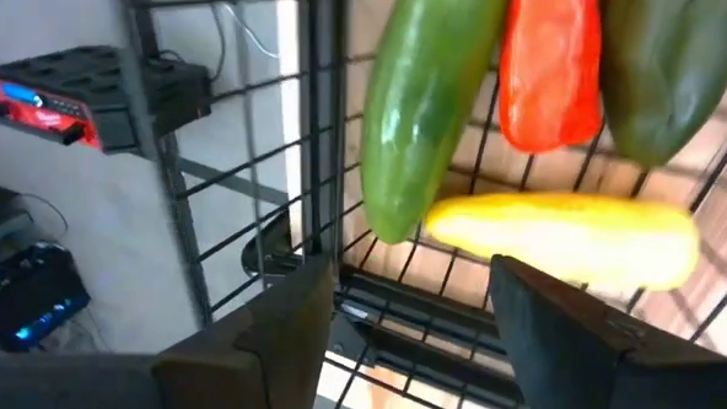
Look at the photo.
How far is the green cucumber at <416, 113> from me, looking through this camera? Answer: 17.2 cm
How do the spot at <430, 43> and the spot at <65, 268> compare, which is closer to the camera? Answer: the spot at <430, 43>
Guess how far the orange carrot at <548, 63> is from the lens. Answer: 14.2 cm
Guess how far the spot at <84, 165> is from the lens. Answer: 188.0 cm
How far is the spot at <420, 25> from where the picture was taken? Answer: 15.3 cm
